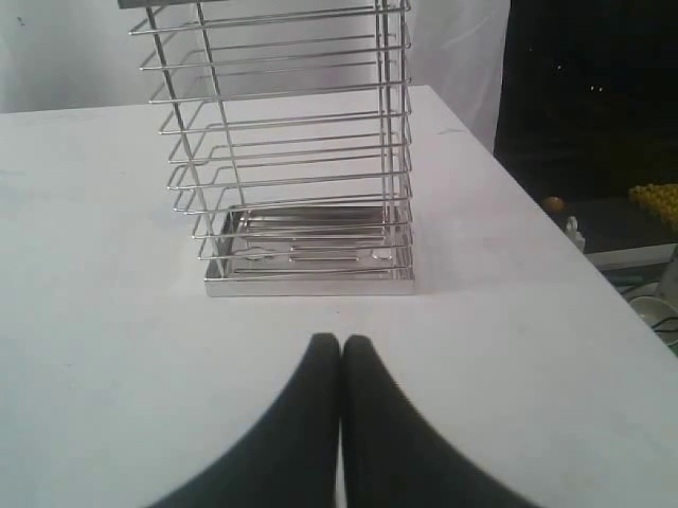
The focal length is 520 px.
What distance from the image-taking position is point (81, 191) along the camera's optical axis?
0.540m

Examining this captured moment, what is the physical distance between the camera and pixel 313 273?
40.6cm

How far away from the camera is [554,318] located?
0.365 meters

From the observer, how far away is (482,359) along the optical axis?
0.338 m

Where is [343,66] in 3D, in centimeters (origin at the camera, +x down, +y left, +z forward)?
(-23.9, -0.9, 76.4)

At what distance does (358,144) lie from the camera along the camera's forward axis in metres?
0.611

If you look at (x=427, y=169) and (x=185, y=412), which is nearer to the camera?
(x=185, y=412)

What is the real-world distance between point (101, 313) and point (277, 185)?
0.707 feet

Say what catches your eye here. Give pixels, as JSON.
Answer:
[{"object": "wire holder", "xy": [298, 159]}]

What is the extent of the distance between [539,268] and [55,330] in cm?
36.2

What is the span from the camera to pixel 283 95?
75.0 centimetres

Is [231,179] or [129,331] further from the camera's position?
[231,179]

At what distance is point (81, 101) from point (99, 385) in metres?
0.551

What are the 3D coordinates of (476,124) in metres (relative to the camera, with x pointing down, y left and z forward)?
(-0.176, -0.232, 0.876)

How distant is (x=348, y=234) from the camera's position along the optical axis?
44.7 cm

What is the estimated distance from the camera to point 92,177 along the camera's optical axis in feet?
1.857

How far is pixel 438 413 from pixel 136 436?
0.277 meters

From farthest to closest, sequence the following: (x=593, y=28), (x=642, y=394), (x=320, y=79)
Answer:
(x=593, y=28) > (x=320, y=79) > (x=642, y=394)
